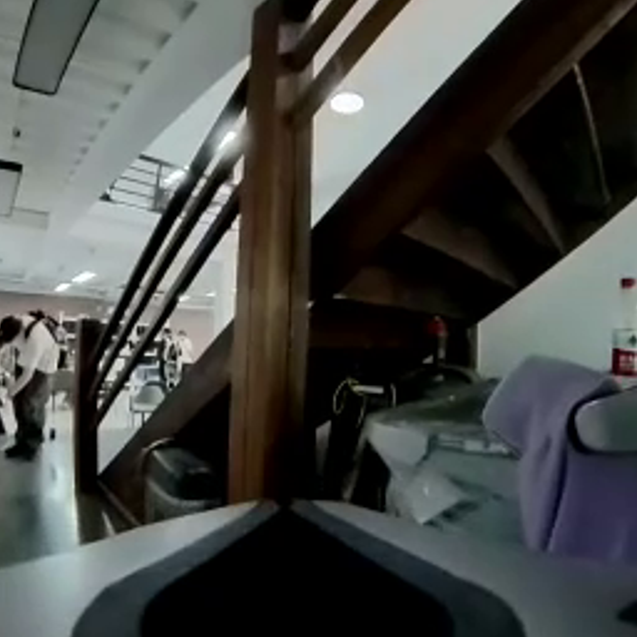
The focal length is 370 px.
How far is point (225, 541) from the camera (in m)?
0.08
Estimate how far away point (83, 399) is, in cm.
240.5
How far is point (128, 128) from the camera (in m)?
2.06
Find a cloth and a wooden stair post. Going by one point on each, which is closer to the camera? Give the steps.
Cloth: pixel (585, 508), depth ≈ 13.2 cm
Wooden stair post: pixel (269, 464), depth ≈ 92.6 cm
Depths: 13.2 < 92.6
Closer: cloth
